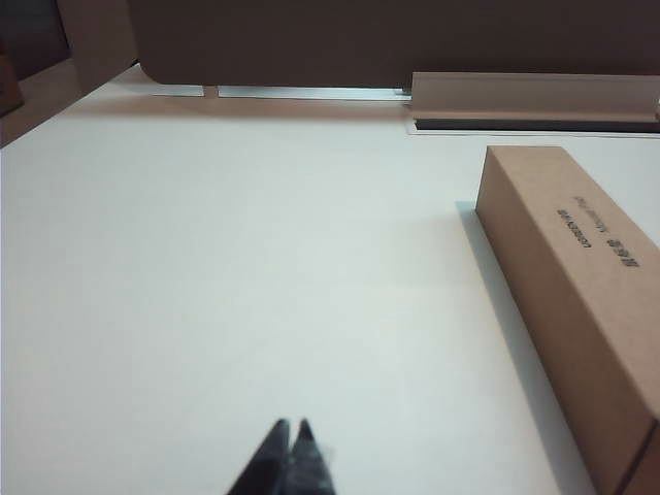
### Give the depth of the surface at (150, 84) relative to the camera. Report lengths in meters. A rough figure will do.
0.84 meters

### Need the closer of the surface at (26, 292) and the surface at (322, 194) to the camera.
the surface at (26, 292)

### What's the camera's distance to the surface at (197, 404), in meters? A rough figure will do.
0.27 meters

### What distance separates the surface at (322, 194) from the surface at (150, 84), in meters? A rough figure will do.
0.53 meters

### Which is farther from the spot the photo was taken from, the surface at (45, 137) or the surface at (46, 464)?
the surface at (45, 137)

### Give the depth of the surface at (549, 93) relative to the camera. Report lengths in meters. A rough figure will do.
0.71 meters

